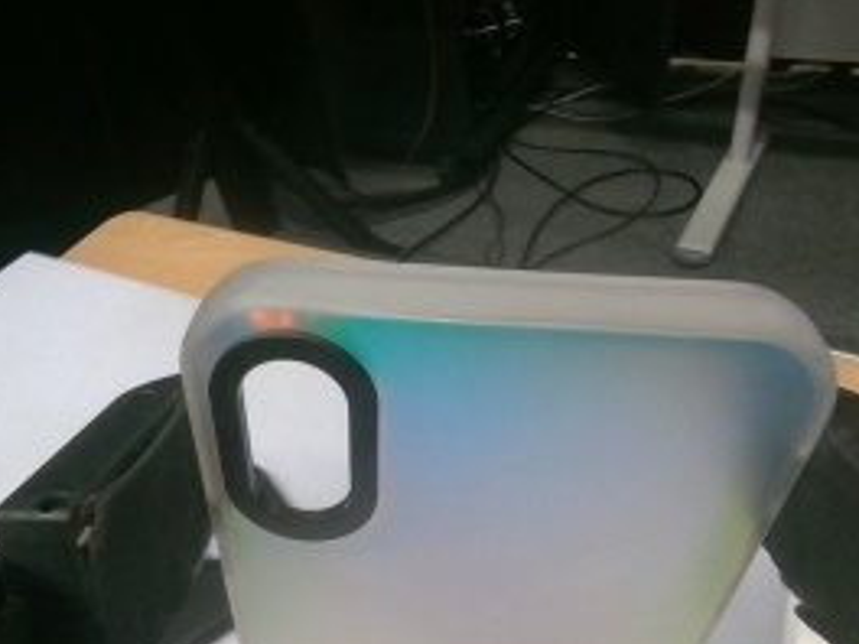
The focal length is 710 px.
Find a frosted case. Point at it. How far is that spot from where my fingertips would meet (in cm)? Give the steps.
Where the fingertips would meet: at (464, 416), depth ~ 11.2 cm
Frosted case: at (473, 613), depth ~ 9.1 cm
Forward = object depth - fingertip depth = 9.1 - 11.2 = -2.1 cm
Right of the fingertips ~ -0.1 cm
Down from the fingertips ~ 2.4 cm
Straight-line distance = sqrt(forward**2 + right**2 + down**2) = sqrt((-2.1)**2 + (-0.1)**2 + 2.4**2) = 3.2 cm
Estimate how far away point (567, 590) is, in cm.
8.8
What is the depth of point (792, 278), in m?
1.326
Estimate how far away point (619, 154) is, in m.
1.701
